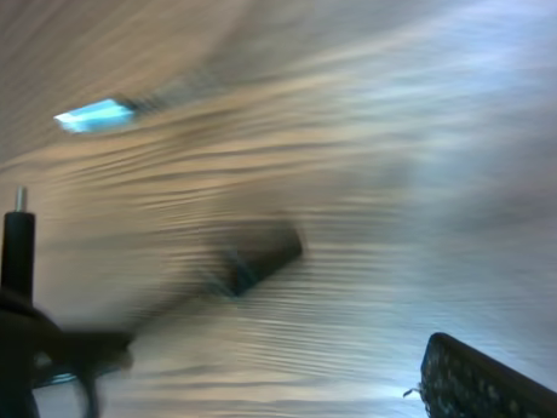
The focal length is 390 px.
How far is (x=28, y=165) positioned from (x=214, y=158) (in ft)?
0.580

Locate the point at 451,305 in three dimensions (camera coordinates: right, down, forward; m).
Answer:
(0.076, 0.043, 0.184)

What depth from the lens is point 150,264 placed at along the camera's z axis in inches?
10.03

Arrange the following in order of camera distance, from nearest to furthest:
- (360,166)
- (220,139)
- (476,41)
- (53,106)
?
(476,41) → (360,166) → (220,139) → (53,106)

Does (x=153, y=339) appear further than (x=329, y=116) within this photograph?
Yes

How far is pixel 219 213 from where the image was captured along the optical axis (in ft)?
0.739

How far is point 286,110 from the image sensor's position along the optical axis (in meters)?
0.198

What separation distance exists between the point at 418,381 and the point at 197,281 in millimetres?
130

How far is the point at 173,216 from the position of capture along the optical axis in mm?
239

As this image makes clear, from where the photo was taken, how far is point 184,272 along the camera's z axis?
0.244 metres

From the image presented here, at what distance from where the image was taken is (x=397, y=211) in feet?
0.609

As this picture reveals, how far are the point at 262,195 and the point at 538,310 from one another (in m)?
0.130

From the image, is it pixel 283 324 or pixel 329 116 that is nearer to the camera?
pixel 329 116

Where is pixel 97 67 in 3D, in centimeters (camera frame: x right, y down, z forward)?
(-11.8, -9.2, 24.3)

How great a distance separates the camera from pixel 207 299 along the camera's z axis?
0.788 ft

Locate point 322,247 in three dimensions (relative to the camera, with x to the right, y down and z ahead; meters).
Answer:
(0.022, 0.020, 0.203)

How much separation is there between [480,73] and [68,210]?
0.270m

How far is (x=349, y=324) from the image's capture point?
0.205 meters

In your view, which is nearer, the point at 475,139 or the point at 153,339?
the point at 475,139

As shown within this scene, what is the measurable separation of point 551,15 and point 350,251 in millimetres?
119

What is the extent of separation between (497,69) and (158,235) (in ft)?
0.645

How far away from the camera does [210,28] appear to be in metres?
0.207

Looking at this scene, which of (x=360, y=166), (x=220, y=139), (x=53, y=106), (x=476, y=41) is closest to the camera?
(x=476, y=41)
